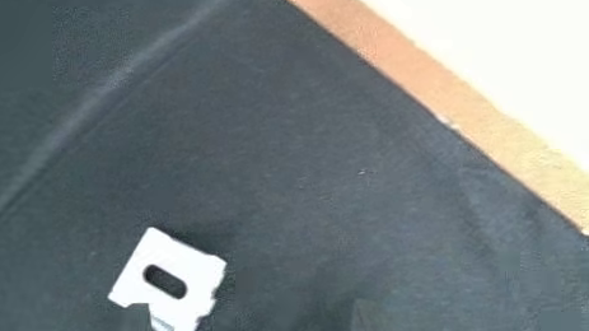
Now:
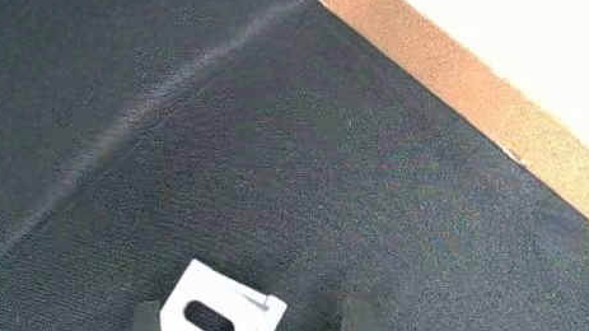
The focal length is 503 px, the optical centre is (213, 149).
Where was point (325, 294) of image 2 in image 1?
[272, 254]
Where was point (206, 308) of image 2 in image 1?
[163, 271]
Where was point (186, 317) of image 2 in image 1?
[145, 279]
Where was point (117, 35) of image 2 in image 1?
[77, 23]
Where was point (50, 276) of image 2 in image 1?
[22, 249]
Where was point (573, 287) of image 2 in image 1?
[498, 238]
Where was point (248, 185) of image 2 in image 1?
[201, 158]
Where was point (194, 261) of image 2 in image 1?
[150, 229]
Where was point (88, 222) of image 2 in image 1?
[55, 198]
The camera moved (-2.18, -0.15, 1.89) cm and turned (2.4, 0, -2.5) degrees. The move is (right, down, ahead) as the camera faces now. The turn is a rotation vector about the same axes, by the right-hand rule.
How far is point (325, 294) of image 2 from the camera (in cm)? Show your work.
Same point in image 1: (272, 254)
Lens distortion: small
With the camera's turn undone = (272, 254) rotated by (-2.4, 0, 2.5) degrees = (267, 279)
Shift in x = 267 - 325 = -58 px
Pixels from centre = 267 - 213 = 54 px
Depth = (focal length · move right - pixels from centre · move ahead) / shift = (503 · (-2.18) - 54 · 1.89) / (-58) = (-1096.54 - 102.06) / (-58) = -1198.6 / (-58) = 20.7 cm
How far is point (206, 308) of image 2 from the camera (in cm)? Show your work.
Same point in image 1: (163, 271)
Lens distortion: small
With the camera's turn undone = (163, 271) rotated by (-2.4, 0, 2.5) degrees = (157, 291)
Shift in x = 157 - 206 = -49 px
Pixels from centre = 157 - 213 = -56 px
Depth = (focal length · move right - pixels from centre · move ahead) / shift = (503 · (-2.18) - (-56) · 1.89) / (-49) = (-1096.54 - (-105.84)) / (-49) = -990.7 / (-49) = 20.2 cm
